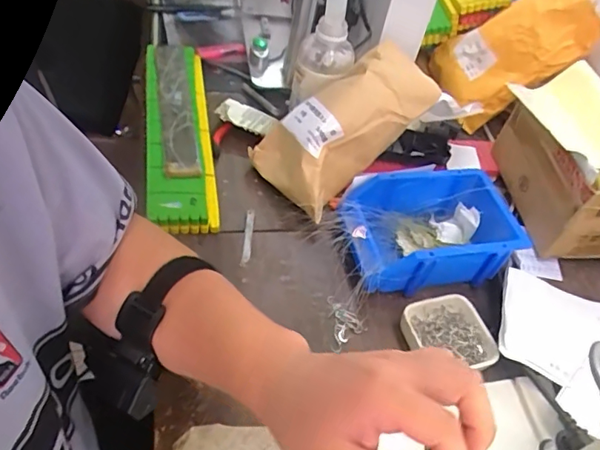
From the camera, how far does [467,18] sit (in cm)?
81.3

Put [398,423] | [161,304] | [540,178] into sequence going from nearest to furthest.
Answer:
1. [398,423]
2. [161,304]
3. [540,178]

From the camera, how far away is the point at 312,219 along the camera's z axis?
0.599 metres

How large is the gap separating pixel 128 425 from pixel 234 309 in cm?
25.0

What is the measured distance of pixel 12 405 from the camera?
33.2 centimetres

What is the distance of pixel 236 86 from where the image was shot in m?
0.782

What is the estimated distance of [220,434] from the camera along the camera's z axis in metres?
0.449

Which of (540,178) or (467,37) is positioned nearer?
(540,178)

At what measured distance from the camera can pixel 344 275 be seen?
1.891ft

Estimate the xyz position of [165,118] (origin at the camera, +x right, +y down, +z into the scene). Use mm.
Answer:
(-173, -138, 669)

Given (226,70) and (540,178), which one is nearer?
(540,178)

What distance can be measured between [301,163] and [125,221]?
245 millimetres

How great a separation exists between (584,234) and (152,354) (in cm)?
50.3

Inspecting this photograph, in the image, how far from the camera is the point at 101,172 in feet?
1.360

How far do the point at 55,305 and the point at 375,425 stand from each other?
0.249 meters

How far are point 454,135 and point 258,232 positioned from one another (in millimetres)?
353

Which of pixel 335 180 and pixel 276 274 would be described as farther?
pixel 335 180

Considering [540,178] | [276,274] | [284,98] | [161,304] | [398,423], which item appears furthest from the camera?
[284,98]

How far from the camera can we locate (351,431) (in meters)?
0.295

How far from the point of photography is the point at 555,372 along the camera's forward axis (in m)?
0.522

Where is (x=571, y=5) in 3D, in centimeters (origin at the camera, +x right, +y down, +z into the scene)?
(37.3, -30.2, 71.3)

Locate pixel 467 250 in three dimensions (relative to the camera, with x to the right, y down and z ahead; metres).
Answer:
(0.176, 0.027, 0.547)

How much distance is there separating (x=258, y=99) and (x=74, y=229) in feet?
1.480
